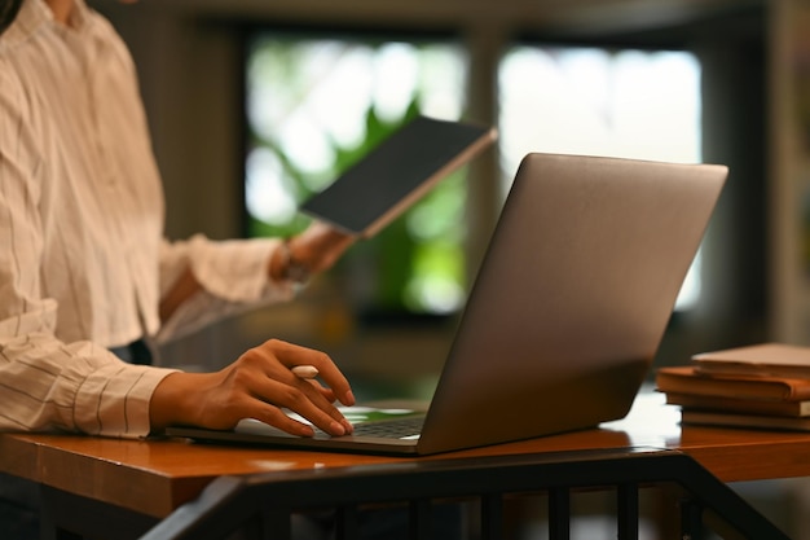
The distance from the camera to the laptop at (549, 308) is 143.2 centimeters.
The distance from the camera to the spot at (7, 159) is 164.0 centimeters.
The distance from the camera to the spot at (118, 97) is 197.9 centimeters.
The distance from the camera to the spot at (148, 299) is 193.9 centimeters.
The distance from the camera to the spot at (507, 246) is 135.5 centimeters.
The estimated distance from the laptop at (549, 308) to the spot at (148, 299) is 61.6 centimeters.
